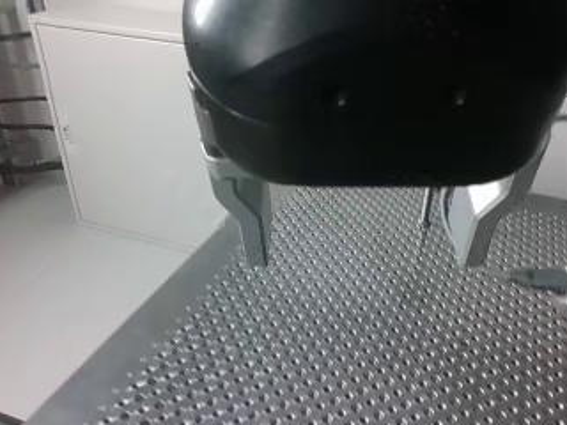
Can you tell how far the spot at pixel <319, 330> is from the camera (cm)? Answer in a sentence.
The depth of the spot at pixel <319, 330> is 55.0 centimeters.
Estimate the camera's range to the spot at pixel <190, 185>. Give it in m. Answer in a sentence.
From the lens, the spot at pixel <190, 185> is about 1.691 meters away.
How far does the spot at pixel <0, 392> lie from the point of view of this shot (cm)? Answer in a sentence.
The spot at pixel <0, 392> appears at a camera distance of 135.4 centimeters.
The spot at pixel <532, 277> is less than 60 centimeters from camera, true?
yes
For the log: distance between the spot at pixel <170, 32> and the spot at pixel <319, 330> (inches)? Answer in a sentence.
The spot at pixel <170, 32> and the spot at pixel <319, 330> sit about 46.7 inches from each other.
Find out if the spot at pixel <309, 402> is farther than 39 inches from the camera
no
